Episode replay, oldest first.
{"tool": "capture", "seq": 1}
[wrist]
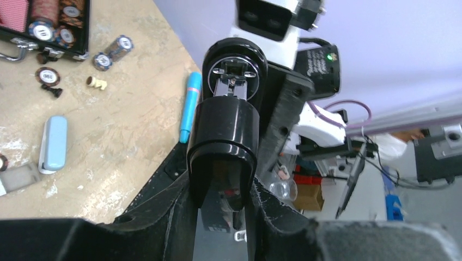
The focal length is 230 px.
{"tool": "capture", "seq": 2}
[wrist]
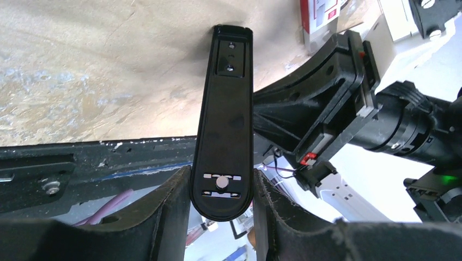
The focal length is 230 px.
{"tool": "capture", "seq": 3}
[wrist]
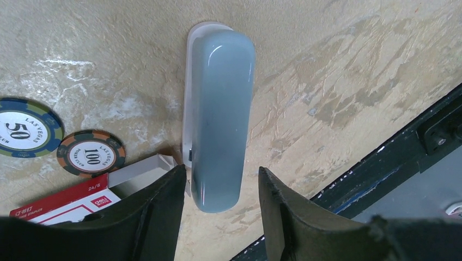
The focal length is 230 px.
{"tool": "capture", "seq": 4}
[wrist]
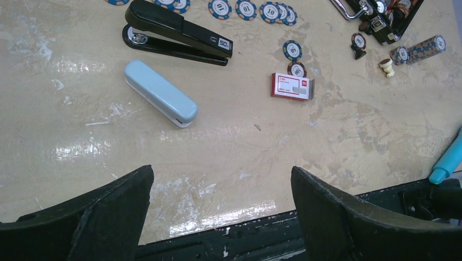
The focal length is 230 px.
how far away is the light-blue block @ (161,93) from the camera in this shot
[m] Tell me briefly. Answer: Somewhere near 0.285 m.
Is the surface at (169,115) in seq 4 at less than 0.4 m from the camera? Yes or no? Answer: yes
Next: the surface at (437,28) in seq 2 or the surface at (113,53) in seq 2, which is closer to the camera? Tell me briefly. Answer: Closer: the surface at (437,28) in seq 2
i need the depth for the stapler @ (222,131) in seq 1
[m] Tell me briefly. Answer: 0.097 m.
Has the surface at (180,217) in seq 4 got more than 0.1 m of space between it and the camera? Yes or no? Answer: yes
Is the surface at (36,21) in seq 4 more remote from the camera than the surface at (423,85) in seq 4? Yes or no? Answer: no
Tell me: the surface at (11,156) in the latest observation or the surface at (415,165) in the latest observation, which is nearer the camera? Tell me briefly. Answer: the surface at (11,156) in the latest observation
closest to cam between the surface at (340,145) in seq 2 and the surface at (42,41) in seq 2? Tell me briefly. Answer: The closer one is the surface at (42,41) in seq 2.
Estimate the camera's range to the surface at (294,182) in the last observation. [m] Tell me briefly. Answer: The camera is 0.141 m from the surface at (294,182) in the last observation.
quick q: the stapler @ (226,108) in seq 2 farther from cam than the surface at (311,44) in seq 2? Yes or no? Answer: no
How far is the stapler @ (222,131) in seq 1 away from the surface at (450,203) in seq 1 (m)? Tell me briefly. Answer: 3.335 m or so.
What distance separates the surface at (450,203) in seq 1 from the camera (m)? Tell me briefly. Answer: Maybe 2.427 m.
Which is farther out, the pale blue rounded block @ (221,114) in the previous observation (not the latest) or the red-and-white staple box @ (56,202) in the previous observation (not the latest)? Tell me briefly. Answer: That's the red-and-white staple box.
